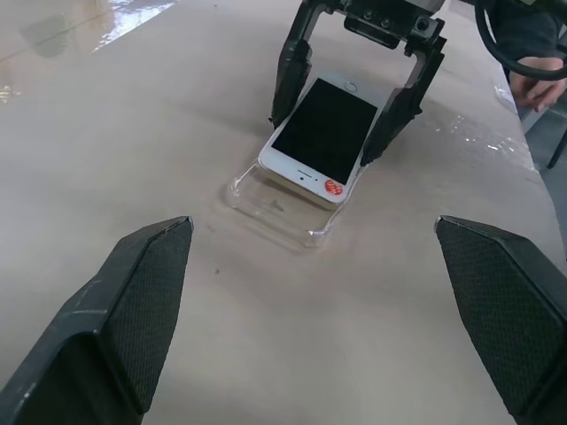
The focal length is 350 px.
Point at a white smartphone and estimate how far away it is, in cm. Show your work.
Pixel: (314, 150)
Edges: (288, 116), (360, 156)
Apparent size = √((360 − 288)² + (156 − 116)²) = 82 px
True size ≈ 5.2 cm
Distance from the camera = focal length × true size ÷ apparent size = 350 × 5.2 ÷ 82 = 22.2 cm
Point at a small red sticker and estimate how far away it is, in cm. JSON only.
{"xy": [333, 188], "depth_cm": 19.6}
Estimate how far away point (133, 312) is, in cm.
6.4
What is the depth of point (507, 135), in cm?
29.5
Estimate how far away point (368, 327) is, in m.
0.153
